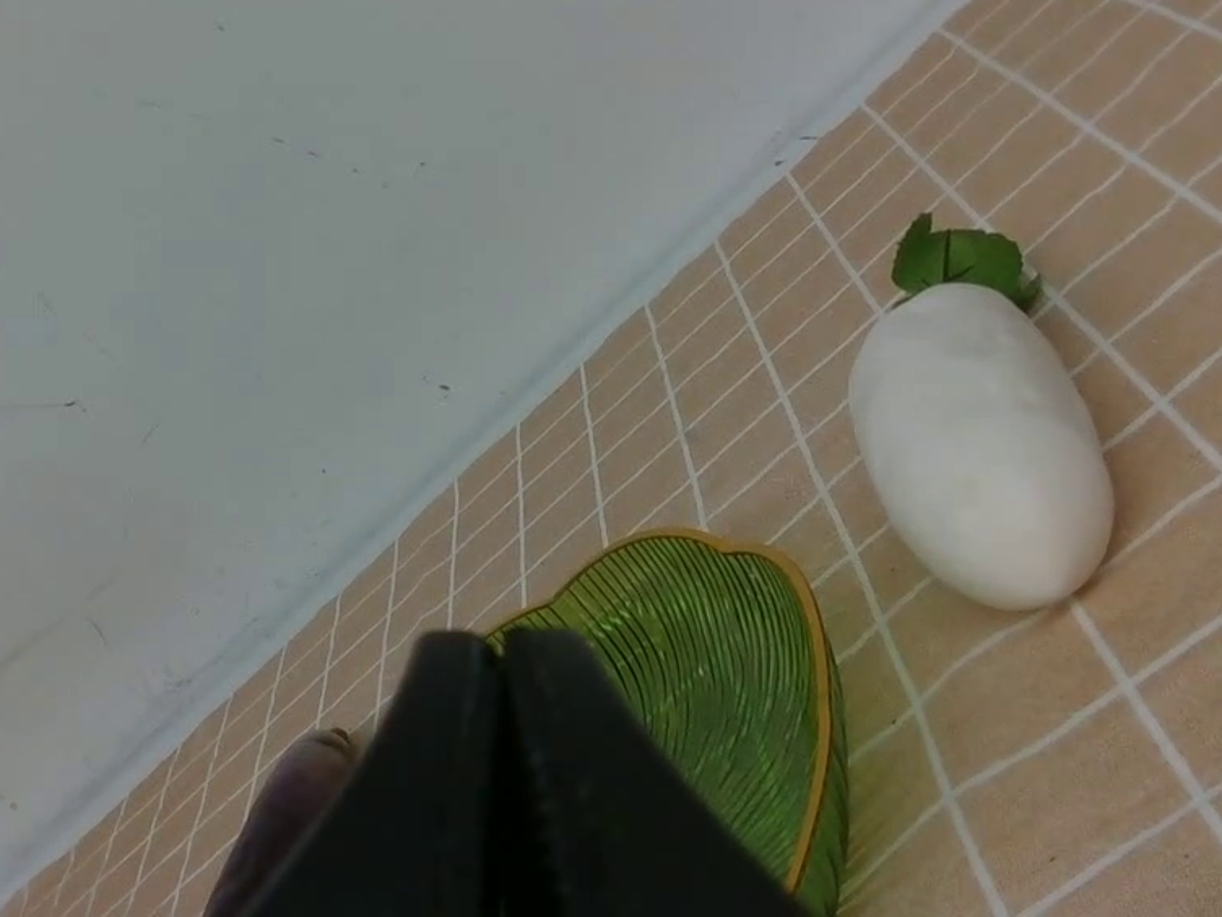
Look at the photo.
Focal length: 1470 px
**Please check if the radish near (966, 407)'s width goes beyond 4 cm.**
Yes.

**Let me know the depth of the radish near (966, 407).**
372 mm.

